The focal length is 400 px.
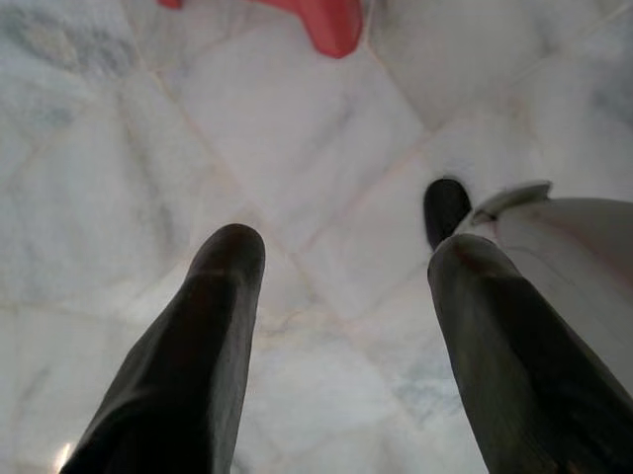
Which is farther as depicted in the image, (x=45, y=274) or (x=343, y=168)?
(x=45, y=274)

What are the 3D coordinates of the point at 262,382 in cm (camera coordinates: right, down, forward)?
(-9.8, 25.1, 69.3)

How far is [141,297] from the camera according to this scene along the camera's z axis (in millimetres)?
704

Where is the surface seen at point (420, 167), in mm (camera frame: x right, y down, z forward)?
(154, -107, 611)

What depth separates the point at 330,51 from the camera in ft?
1.929

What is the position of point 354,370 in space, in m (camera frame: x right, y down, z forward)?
(0.058, 0.222, 0.666)

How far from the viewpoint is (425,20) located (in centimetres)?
58.4

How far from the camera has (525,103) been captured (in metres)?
0.582

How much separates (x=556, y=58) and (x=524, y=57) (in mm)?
43

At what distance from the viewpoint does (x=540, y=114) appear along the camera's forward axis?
58.1 cm

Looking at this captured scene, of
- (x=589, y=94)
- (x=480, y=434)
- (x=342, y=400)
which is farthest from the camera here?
(x=342, y=400)

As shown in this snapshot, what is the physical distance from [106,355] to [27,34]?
57.4 centimetres

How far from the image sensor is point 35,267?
0.733 meters

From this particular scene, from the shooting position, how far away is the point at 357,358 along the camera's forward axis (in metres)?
0.663

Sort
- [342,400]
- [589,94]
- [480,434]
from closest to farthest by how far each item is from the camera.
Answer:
[480,434], [589,94], [342,400]

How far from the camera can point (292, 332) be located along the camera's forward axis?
0.673 metres

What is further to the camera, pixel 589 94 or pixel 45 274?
pixel 45 274

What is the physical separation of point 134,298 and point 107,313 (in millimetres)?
63

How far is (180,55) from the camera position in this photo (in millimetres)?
638

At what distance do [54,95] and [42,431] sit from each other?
0.646 meters

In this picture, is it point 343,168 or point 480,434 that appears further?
point 343,168

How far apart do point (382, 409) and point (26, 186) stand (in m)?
0.738

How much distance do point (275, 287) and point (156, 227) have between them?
22.8cm
